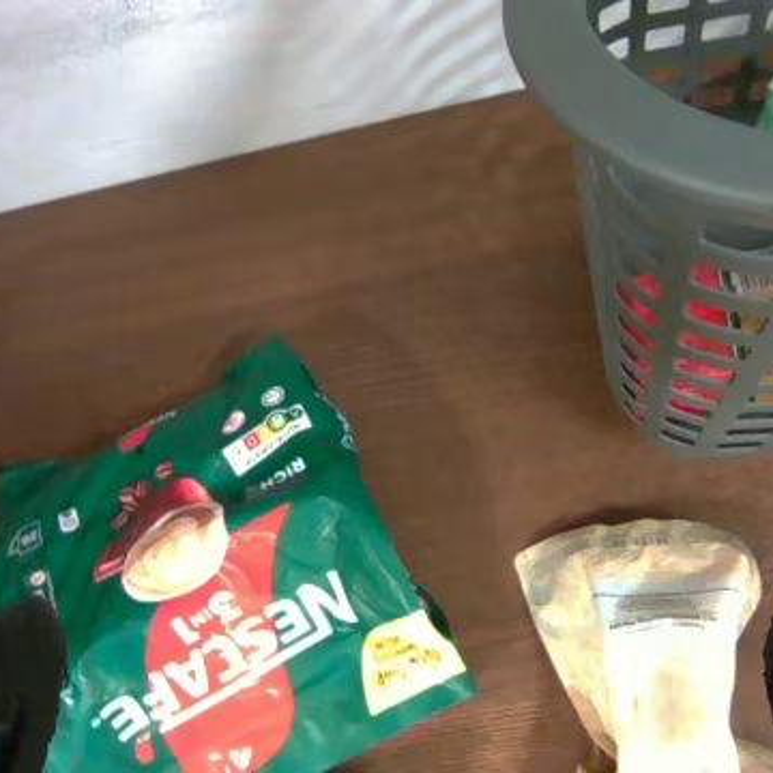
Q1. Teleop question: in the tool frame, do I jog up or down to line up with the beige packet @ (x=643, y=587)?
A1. down

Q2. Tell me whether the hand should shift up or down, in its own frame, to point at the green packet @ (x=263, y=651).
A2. down

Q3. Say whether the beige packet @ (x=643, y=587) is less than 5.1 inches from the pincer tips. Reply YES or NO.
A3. NO

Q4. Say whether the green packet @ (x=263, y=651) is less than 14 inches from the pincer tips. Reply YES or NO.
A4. YES

